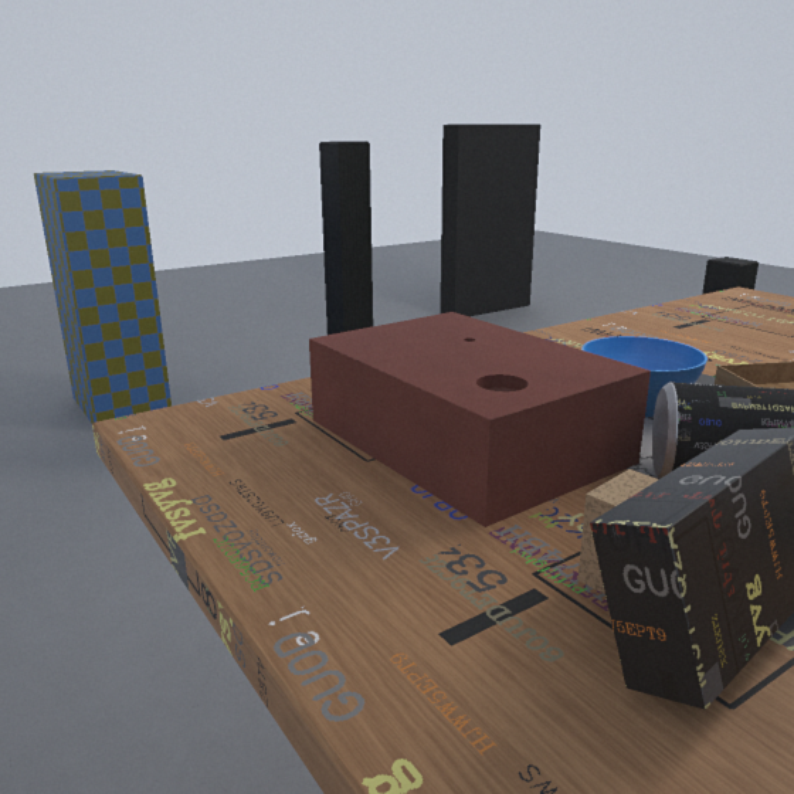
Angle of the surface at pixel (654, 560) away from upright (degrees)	0 deg
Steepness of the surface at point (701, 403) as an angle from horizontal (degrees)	31 deg
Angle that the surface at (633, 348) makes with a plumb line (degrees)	18 deg
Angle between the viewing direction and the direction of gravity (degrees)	69 deg
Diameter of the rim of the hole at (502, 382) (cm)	3.3 cm
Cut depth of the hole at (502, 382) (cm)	0.9 cm
